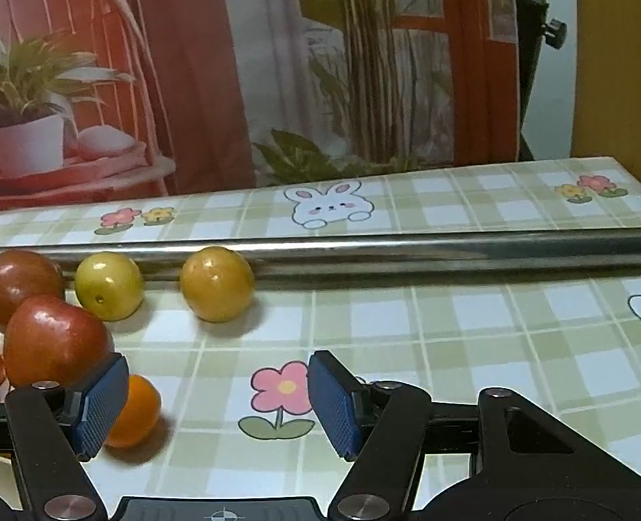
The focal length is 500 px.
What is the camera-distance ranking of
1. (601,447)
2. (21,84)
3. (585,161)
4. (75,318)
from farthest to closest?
1. (21,84)
2. (585,161)
3. (75,318)
4. (601,447)

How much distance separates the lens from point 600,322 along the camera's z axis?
28.1 cm

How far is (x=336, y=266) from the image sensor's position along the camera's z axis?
13.06 inches

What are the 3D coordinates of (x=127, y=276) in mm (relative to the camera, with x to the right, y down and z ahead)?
(-125, 11, 309)

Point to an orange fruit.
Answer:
(134, 411)

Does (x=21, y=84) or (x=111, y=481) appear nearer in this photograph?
(x=111, y=481)

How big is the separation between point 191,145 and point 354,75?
0.243 meters

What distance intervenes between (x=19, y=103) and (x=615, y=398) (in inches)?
29.60

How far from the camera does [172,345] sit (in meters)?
0.300

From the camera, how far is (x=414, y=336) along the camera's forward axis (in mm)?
292

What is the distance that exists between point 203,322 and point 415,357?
0.136 m

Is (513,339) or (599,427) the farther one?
(513,339)

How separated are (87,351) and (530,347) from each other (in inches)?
9.76

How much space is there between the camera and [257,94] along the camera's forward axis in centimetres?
63.1

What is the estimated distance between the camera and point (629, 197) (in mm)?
408

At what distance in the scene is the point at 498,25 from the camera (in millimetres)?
591

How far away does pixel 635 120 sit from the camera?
1.434 feet

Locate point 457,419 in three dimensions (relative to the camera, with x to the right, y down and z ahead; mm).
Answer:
(27, 30, 90)
